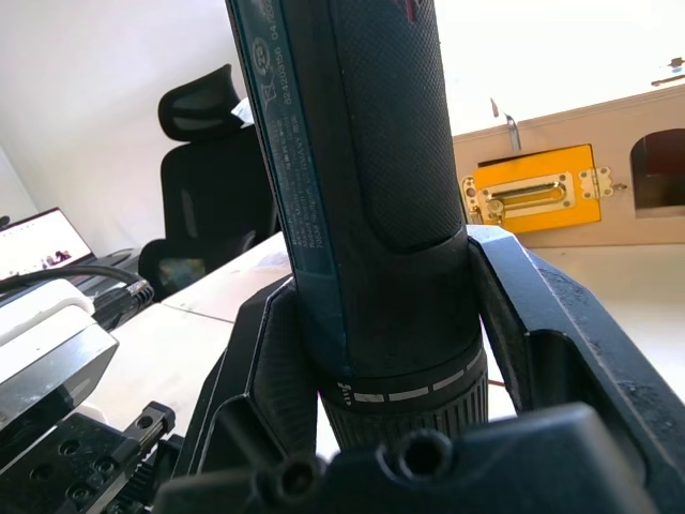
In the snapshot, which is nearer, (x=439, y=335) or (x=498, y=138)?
(x=439, y=335)

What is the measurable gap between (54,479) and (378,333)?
0.432ft

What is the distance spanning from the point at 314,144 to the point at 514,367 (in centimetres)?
4.6

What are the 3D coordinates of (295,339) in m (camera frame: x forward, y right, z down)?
(0.082, -0.009, 0.017)

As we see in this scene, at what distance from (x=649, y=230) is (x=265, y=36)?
40.6 cm

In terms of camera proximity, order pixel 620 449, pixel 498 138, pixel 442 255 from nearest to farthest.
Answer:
pixel 620 449
pixel 442 255
pixel 498 138

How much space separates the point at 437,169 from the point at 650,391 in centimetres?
4.3

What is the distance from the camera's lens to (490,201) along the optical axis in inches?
15.57

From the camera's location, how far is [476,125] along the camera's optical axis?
37.4 cm

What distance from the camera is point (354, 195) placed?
0.067 meters

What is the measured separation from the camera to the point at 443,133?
2.81 inches

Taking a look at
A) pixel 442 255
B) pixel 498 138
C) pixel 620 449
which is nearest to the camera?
pixel 620 449

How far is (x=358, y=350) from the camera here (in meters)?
0.075

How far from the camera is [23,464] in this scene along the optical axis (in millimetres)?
134

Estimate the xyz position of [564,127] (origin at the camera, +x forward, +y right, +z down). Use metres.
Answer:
(0.339, 0.183, -0.103)

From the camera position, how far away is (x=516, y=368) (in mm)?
63

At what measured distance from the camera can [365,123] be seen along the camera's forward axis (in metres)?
0.064

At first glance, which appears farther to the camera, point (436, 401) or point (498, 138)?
point (498, 138)

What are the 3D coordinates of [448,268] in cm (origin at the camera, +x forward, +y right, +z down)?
(7.5, 1.9, 0.2)

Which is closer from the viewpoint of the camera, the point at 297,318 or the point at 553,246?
the point at 297,318

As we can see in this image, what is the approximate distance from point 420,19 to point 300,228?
0.039 metres

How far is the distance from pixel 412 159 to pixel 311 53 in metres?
0.022

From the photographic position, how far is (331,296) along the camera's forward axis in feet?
0.242
